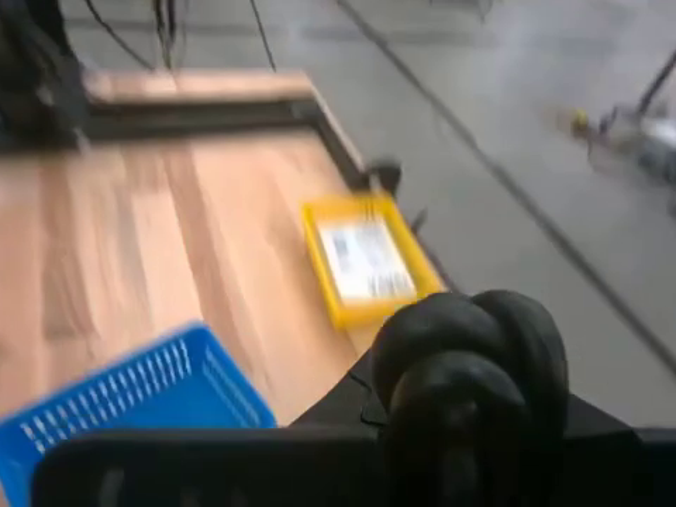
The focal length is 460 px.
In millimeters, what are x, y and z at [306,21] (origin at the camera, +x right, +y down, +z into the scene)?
(-214, -1631, 3260)

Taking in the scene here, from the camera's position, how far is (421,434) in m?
0.06

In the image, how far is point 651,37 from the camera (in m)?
4.21

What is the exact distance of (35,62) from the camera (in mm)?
534

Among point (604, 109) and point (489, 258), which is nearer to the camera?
point (489, 258)

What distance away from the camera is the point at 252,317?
18.68 inches

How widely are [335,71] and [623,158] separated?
188.1 centimetres

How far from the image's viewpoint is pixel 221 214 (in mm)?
567

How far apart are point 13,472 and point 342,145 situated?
0.52 meters

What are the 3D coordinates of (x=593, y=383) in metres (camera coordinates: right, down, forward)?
(0.900, 0.459, 1.522)

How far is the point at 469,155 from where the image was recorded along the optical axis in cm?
243.0

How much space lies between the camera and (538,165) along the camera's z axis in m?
2.49

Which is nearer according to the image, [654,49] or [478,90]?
[478,90]

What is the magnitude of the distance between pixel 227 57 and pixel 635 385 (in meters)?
2.62

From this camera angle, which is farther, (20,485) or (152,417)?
(152,417)

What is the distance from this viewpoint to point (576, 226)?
2155 mm

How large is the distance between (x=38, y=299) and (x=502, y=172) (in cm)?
229.1

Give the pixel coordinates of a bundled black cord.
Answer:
[468,358]
